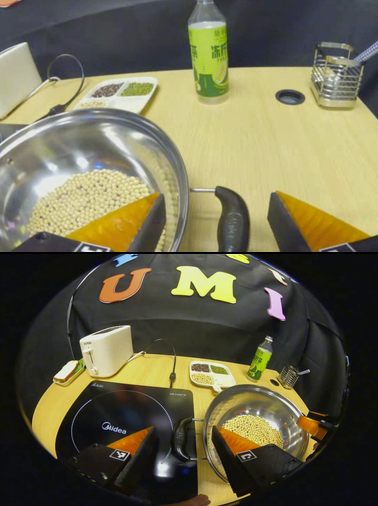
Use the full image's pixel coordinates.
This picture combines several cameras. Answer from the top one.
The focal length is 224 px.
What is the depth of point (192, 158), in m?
0.283
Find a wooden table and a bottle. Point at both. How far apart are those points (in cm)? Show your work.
Wooden table: pixel (297, 154), depth ≈ 27.2 cm
Bottle: pixel (208, 46), depth ≈ 33.7 cm
Offset across the image ≈ 21.4 cm
Depth offset = 33.7 - 27.2 = 6.5 cm
Total distance = √(offset across the image² + depth offset²) = √(21.4² + 6.5²) = 22.4 cm
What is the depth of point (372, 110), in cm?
71.8
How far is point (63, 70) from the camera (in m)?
0.625
